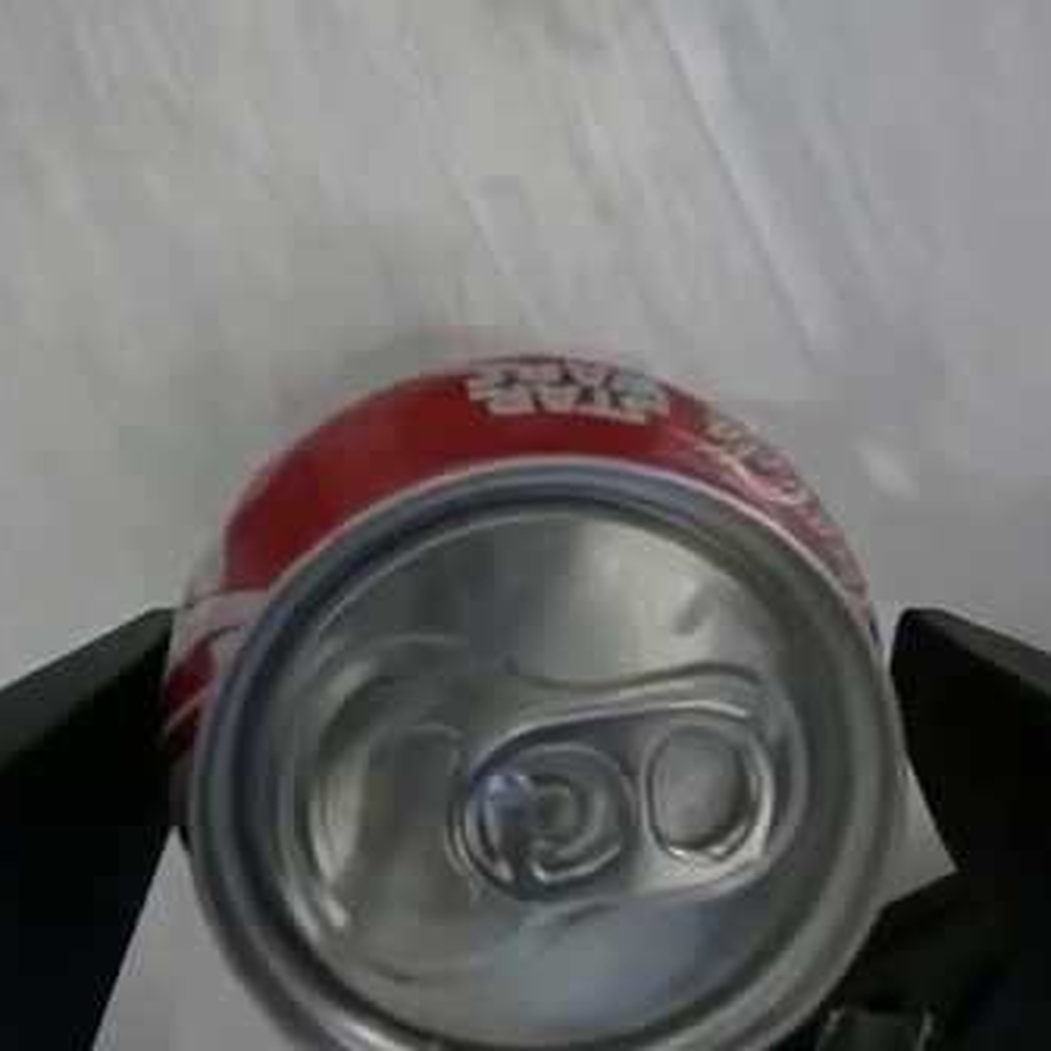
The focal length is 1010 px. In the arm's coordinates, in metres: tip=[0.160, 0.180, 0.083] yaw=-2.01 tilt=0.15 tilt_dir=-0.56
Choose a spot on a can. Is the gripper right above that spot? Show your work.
Can: pixel (536, 724)
Going straight down, the gripper lands at: (555, 662)
Gap right in the picture ≈ -0.006 m
Gap up in the picture ≈ 0.007 m (measured parallel to the ground, though from here the point appears below the landing spot)
Picture right, in the arm's axes = (cos(yaw), sin(yaw)) = (cos(-2.01), sin(-2.01)) = (-0.425, -0.905)
Picture up, in the arm's axes = (-sin(yaw), cos(yaw)) = (0.905, -0.425)
Move = gap right · picture right + gap up · picture up = -0.006 · (-0.425, -0.905) + 0.007 · (0.905, -0.425) = (0.009, 0.002) m
Goal = tip + move = (0.160, 0.180) + (0.009, 0.002) = (0.169, 0.182) m
Distance to move = √(0.009² + 0.002²) = 0.009 m
Lined up (within 0.02 m)? 0.009 < 0.02, so yes
